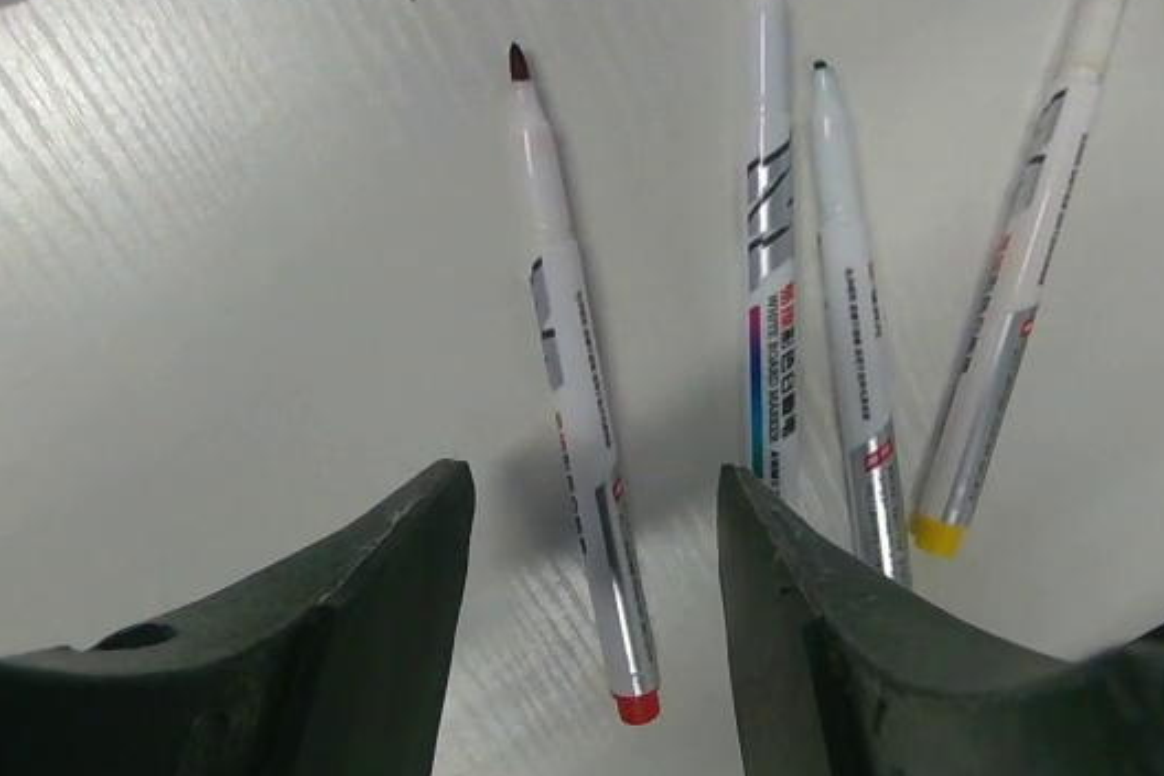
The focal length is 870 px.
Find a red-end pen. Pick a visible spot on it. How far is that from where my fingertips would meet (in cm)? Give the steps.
Where the fingertips would meet: pixel (635, 487), depth ≈ 14.9 cm
Red-end pen: pixel (576, 397), depth ≈ 16.8 cm
Forward = object depth - fingertip depth = 16.8 - 14.9 = 1.9 cm
Right of the fingertips ≈ -1.1 cm
Down from the fingertips ≈ -1.5 cm
Total distance = sqrt(forward^2 + right^2 + down^2) = sqrt(1.9^2 + (-1.1)^2 + (-1.5)^2) = 2.7 cm
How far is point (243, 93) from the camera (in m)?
0.151
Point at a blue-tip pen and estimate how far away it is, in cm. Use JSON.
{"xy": [768, 241], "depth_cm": 16.6}
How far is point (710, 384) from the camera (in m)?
0.174
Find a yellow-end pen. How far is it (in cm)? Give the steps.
Location: (1017, 283)
Opposite edges: (998, 233), (1053, 250)
Span in pixels = sqrt((1053 - 998)^2 + (250 - 233)^2) = 58 px
Real span ≈ 1.1 cm
Depth = focal length * real span / span in pixels = 870 * 1.1 / 58 = 16.5 cm
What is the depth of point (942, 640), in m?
0.074
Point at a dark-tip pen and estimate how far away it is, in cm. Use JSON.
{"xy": [852, 329], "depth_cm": 17.0}
